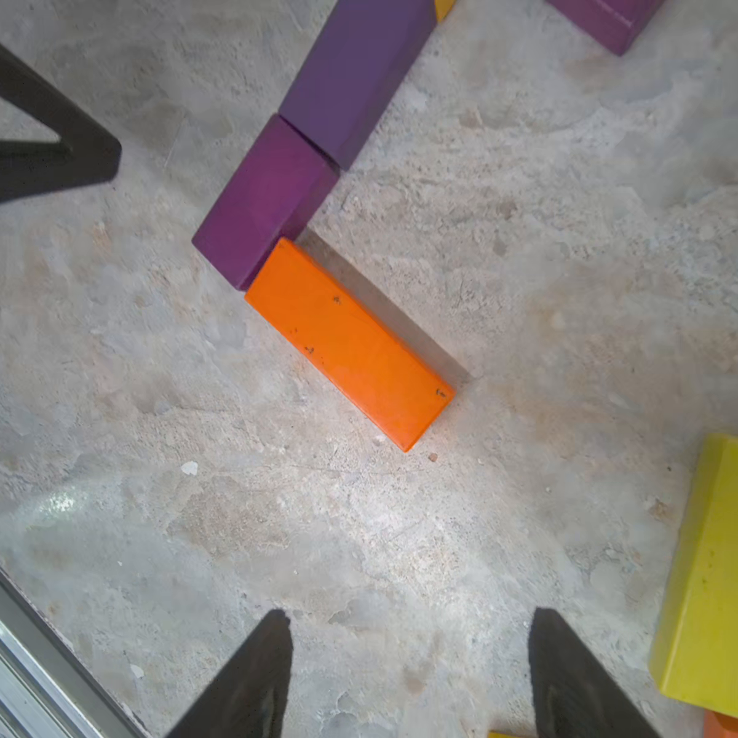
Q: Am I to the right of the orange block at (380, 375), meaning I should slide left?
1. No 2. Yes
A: 2
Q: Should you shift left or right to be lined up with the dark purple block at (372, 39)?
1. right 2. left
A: 2
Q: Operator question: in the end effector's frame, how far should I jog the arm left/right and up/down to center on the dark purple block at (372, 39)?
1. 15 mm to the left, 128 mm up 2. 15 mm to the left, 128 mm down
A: 1
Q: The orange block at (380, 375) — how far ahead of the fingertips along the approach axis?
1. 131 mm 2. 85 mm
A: 2
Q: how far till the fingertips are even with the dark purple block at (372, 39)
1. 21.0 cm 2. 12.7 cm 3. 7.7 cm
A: 2
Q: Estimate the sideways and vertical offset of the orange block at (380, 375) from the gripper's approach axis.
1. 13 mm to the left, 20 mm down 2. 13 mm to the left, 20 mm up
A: 2
